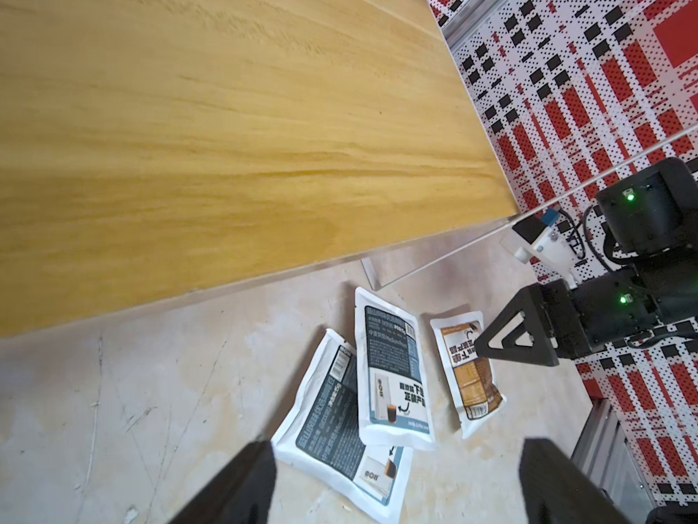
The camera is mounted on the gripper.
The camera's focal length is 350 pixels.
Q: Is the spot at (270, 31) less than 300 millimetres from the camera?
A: Yes
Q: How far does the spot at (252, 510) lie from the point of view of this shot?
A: Depth: 9.4 centimetres.
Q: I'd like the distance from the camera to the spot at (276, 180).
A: Roughly 12.3 centimetres.
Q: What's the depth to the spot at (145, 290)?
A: Somewhere near 9.0 centimetres.
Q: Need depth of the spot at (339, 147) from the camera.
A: Close to 14.8 centimetres.
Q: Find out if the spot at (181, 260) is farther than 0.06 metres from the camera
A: Yes
